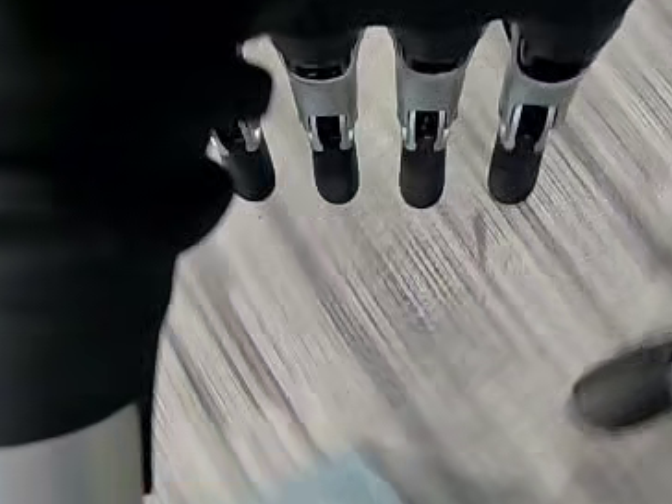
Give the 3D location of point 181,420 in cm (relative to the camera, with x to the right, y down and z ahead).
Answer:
(-15.7, 17.1, 58.6)

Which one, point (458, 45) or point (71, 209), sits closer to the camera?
point (71, 209)

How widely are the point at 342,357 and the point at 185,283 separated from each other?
18.9cm

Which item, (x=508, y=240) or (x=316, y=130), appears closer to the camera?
(x=316, y=130)

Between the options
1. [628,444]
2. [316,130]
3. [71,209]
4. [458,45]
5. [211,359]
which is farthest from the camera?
[211,359]

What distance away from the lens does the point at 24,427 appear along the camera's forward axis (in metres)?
0.06

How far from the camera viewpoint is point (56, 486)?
60 millimetres

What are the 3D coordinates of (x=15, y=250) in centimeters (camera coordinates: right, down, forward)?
(-2.7, 0.0, 5.2)

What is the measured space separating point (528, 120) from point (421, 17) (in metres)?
0.07

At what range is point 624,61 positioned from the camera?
0.52 metres

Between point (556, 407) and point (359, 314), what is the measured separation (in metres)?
0.20

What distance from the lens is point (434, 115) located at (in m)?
0.17

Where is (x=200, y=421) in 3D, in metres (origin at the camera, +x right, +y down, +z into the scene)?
(-0.138, 0.172, 0.580)

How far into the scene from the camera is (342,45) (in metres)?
0.12

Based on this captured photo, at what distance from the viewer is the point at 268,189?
0.19 meters

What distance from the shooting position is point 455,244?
0.54 metres

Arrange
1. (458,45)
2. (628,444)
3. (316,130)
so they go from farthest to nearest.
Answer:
(628,444)
(316,130)
(458,45)

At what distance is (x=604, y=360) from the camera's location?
0.48m

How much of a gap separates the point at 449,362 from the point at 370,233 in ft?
0.48

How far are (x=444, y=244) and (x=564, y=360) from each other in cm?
15.3

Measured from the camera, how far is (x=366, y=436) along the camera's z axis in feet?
1.76

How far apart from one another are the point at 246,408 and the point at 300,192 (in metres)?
0.23

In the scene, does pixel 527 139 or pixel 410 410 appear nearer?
pixel 527 139
